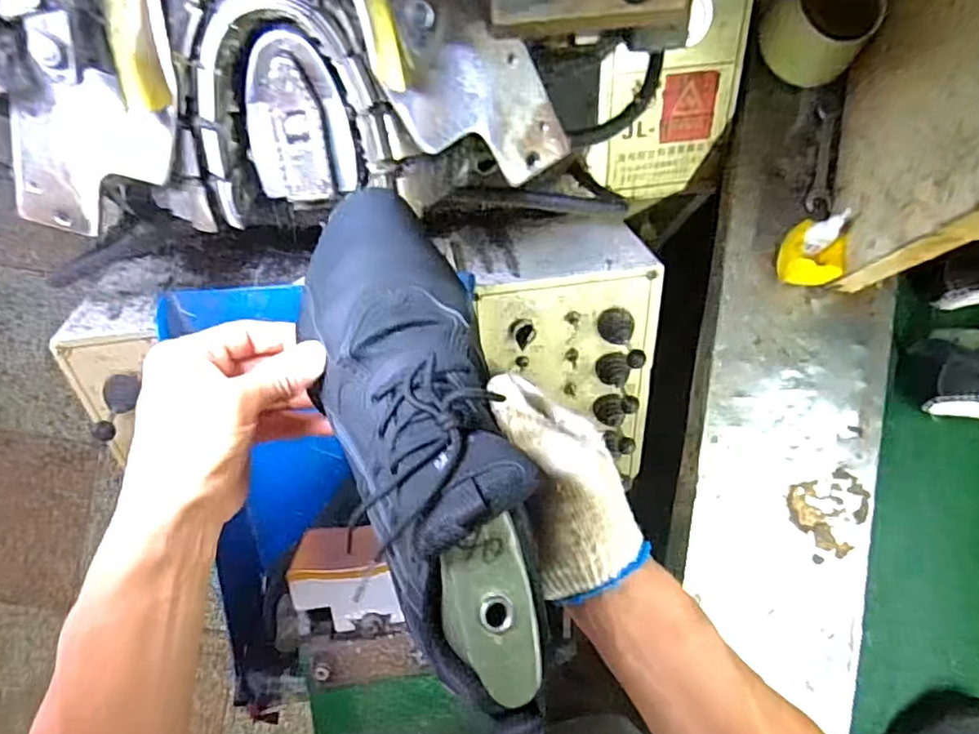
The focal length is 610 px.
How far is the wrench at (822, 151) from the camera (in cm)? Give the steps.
Opposite edges: (825, 101), (814, 214)
Real size across the view ≈ 14.8 cm
Size in the image = √((825 - 814)² + (214 - 101)²) = 114 px
Depth = focal length · real size / size in the image = 610 · 14.8 / 114 = 79.2 cm
